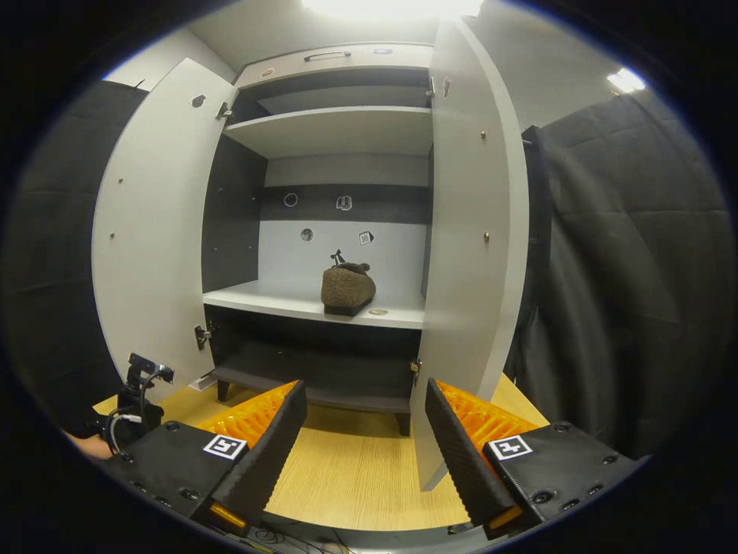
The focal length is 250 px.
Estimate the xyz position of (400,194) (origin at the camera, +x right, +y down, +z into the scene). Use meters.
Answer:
(0.087, -0.256, 0.632)

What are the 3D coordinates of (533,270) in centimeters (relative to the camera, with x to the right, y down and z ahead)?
(72.9, -3.8, 91.6)

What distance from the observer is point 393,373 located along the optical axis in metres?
0.53

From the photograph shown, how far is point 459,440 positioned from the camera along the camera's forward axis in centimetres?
7.4

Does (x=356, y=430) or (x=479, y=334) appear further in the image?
(x=356, y=430)

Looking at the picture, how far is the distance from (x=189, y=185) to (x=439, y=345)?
541 millimetres

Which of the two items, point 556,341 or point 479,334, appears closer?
point 479,334

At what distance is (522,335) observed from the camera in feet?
3.11

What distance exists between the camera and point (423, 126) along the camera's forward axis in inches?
16.50

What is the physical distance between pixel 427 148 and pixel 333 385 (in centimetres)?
66.9

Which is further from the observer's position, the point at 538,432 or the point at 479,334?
the point at 479,334

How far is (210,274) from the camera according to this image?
47.4 cm

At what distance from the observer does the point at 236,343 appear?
577 mm

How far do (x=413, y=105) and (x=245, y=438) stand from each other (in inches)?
29.93

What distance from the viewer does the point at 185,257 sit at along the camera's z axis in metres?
0.39

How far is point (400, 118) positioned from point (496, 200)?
0.40 metres

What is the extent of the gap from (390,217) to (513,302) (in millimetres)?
551

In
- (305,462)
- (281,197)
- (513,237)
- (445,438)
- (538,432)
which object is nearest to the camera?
(538,432)

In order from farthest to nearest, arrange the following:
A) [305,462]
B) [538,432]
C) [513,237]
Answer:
1. [305,462]
2. [513,237]
3. [538,432]

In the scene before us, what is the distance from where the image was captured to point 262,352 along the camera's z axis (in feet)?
1.93

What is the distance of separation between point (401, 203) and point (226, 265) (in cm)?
49.3

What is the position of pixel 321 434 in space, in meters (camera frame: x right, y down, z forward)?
(-0.102, 0.385, 0.422)

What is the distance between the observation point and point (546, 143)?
714mm
